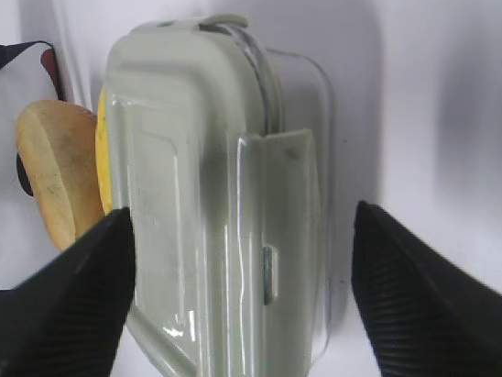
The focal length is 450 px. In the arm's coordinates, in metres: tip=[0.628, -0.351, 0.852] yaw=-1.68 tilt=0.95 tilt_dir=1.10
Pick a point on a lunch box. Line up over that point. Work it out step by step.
Lunch box: pixel (218, 215)
Going straight down, the gripper lands at: (385, 197)
Error right in the picture ≈ -0.021 m
Error up in the picture ≈ 0.000 m
Picture right, in the arm's axes = (cos(yaw), sin(yaw)) = (cos(-1.68), sin(-1.68)) = (-0.109, -0.994)
Picture up, in the arm's axes = (-sin(yaw), cos(yaw)) = (0.994, -0.109)
Move = error right · picture right + error up · picture up = -0.021 · (-0.109, -0.994) + 0.000 · (0.994, -0.109) = (0.002, 0.021) m
Target = tip + move = (0.628, -0.351) + (0.002, 0.021) = (0.630, -0.330) m
Distance to move = √(0.002² + 0.021²) = 0.021 m
Lined up before moving (within 0.02 m)? 0.021 ≥ 0.02, so no
